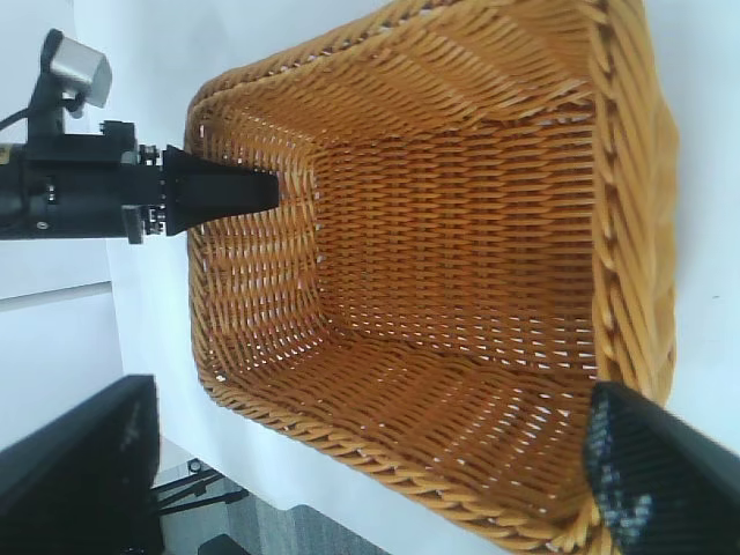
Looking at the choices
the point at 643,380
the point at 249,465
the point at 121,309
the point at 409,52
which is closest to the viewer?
the point at 643,380

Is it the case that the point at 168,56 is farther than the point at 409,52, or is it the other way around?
the point at 168,56

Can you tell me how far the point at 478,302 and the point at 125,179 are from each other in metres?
0.197

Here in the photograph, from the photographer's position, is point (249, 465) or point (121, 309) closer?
point (249, 465)

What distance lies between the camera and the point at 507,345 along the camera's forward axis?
0.290 m

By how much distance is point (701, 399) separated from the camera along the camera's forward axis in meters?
0.230

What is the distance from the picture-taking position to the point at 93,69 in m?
0.315

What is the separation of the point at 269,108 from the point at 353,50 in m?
0.105

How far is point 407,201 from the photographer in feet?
1.083

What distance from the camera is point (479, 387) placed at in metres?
0.280

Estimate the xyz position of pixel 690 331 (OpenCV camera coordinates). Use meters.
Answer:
(0.129, 0.026, 0.230)

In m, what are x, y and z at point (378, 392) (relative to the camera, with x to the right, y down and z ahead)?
(0.009, 0.064, 0.295)

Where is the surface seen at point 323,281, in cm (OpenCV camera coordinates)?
(-2.5, 1.1, 39.4)

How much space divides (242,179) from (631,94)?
247mm

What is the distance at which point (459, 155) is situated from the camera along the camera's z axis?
0.993 feet

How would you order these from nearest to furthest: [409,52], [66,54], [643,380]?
1. [643,380]
2. [409,52]
3. [66,54]

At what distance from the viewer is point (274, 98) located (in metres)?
0.308

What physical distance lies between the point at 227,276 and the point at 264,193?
57 millimetres

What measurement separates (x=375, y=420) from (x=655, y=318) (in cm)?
14.5

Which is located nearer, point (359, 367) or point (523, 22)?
point (523, 22)

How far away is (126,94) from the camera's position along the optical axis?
0.663 m

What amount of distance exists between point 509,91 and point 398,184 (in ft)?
0.328

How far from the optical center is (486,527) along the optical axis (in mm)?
190
